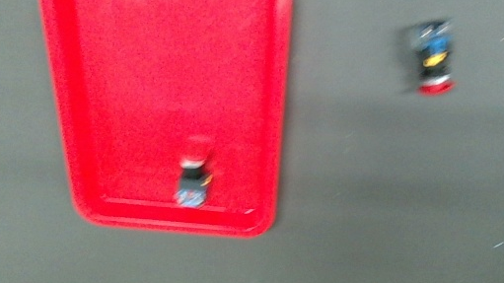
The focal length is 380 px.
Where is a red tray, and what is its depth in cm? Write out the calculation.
Position in the image: (168, 41)
Edges: (53, 80), (283, 99)
Size in the image = sqrt((283 - 53)^2 + (99 - 80)^2) = 231 px
True size: about 26.6 cm
Distance = focal length * true size / size in the image = 380 * 26.6 / 231 = 43.8 cm
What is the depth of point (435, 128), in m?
0.47
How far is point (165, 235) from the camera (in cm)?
54.8
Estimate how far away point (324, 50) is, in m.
0.44
